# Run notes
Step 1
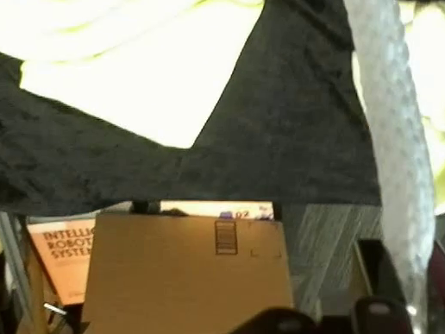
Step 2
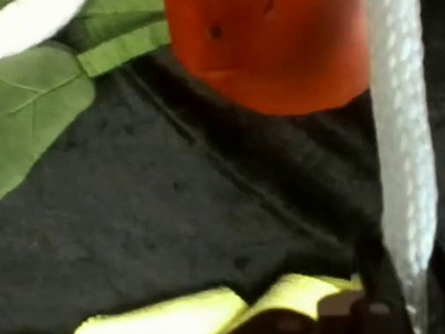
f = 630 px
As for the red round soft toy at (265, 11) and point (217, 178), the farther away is point (217, 178).
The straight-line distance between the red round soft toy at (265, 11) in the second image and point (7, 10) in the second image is 9.2 centimeters.
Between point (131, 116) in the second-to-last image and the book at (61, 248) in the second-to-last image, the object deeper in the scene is the book at (61, 248) in the second-to-last image.
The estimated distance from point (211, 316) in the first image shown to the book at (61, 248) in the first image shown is 34.0 centimeters.
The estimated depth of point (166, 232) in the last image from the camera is 28.0 centimeters.
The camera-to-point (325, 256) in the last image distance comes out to 28.6 centimeters.
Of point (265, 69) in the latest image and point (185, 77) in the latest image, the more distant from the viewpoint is point (185, 77) in the latest image.
